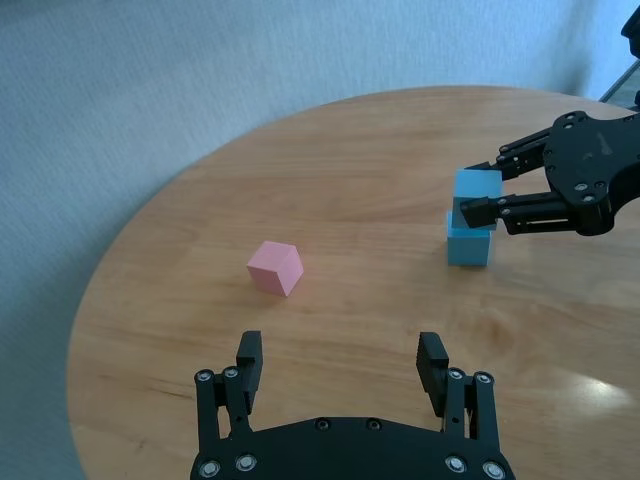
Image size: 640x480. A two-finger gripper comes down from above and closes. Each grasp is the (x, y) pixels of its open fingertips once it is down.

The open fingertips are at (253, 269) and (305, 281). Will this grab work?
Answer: Yes

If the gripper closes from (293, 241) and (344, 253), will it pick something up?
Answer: No

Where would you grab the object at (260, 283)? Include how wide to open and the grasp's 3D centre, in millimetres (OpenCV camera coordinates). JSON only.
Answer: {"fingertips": [[254, 306], [298, 247]], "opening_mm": 70, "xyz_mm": [-31, 26, 328]}

